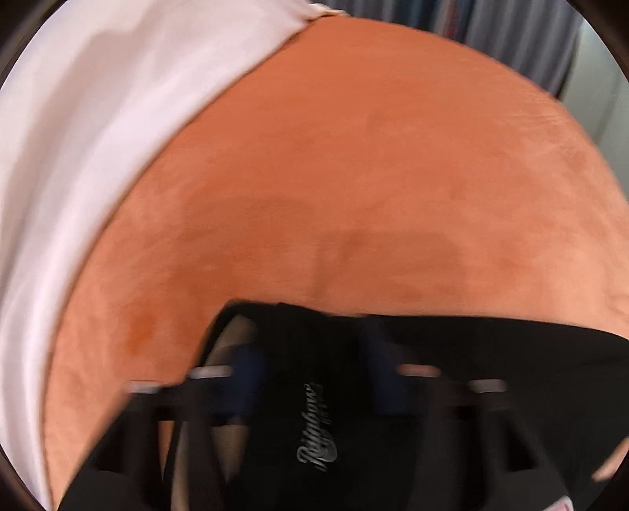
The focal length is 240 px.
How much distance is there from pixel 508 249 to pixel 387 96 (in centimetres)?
17.2

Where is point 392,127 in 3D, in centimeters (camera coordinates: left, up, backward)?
(-6.1, 10.9, -16.3)

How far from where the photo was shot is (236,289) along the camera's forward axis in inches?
4.83

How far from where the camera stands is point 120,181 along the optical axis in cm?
14.6

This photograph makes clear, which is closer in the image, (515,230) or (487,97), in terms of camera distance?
(515,230)

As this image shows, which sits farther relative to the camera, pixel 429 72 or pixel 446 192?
pixel 429 72

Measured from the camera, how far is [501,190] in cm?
14.1

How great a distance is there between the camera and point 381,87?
0.623 feet

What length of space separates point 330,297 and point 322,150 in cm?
10.1

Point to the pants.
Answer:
[491,374]

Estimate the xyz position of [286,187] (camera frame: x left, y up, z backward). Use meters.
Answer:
(0.018, 0.048, -0.142)

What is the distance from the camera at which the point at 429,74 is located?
0.694 feet

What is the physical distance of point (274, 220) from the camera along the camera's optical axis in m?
0.135

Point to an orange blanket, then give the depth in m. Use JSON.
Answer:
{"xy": [374, 157], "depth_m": 0.150}

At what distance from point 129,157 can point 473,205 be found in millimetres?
268

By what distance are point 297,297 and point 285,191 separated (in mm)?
65

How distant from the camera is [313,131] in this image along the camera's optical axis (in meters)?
0.162

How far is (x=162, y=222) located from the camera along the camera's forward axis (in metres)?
0.140
